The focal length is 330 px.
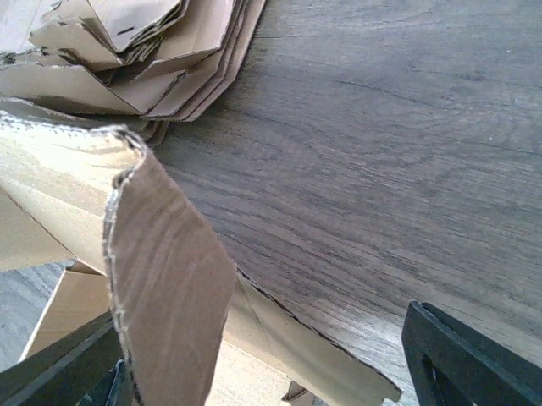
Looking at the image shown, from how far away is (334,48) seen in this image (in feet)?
0.852

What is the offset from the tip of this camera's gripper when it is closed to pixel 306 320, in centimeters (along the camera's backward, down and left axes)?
(-10.8, 3.8, -2.2)

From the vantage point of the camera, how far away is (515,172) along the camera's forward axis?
182 millimetres

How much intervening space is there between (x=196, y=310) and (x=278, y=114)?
0.704 feet

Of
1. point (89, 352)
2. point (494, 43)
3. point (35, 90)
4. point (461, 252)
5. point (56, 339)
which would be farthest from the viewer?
point (35, 90)

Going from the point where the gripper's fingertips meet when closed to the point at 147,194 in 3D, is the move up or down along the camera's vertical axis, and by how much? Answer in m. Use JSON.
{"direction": "up", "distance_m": 0.036}

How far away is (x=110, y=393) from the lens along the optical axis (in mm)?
83

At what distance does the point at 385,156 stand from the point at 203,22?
0.703ft

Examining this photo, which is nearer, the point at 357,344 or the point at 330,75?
the point at 357,344

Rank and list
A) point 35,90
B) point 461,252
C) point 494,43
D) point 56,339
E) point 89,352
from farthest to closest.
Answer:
1. point 35,90
2. point 56,339
3. point 494,43
4. point 461,252
5. point 89,352

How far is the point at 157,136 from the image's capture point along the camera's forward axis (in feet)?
1.006

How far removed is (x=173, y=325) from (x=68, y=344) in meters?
0.025

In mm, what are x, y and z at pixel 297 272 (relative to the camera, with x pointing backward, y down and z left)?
(-216, 46, -18)

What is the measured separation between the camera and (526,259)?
0.551 feet

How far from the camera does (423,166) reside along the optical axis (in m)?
0.204

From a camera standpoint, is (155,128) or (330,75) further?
(155,128)

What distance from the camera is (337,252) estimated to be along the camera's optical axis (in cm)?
20.9

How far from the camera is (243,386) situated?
20.7 centimetres

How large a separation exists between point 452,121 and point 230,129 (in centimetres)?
16.5

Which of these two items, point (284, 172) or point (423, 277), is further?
point (284, 172)

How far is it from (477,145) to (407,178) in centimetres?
4.3

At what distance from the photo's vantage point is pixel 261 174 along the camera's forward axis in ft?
0.824

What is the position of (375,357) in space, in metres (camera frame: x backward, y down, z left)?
(-0.182, 0.086, -0.059)

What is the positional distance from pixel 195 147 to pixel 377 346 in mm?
208

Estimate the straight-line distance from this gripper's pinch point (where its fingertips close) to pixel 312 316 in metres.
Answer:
0.116

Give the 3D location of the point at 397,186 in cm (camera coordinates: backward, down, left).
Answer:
(-20.6, -1.0, -8.0)

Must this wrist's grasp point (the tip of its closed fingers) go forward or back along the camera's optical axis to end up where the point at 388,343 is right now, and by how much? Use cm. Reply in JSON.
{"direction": "forward", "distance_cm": 8.7}
